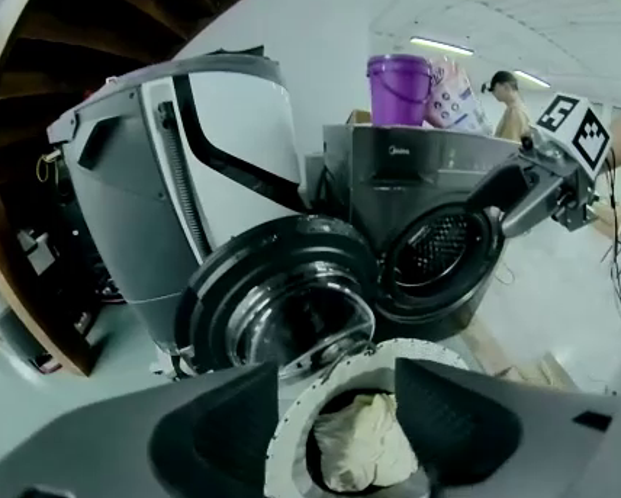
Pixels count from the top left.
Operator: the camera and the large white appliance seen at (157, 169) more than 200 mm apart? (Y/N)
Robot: Y
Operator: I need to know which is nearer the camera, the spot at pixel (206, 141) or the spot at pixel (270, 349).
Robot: The spot at pixel (270, 349)
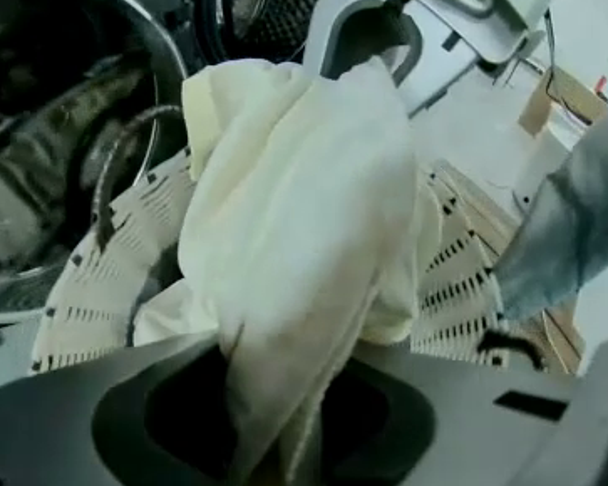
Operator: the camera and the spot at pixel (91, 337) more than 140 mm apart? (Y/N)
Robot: Y
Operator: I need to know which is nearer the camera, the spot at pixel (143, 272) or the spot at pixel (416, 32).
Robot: The spot at pixel (416, 32)
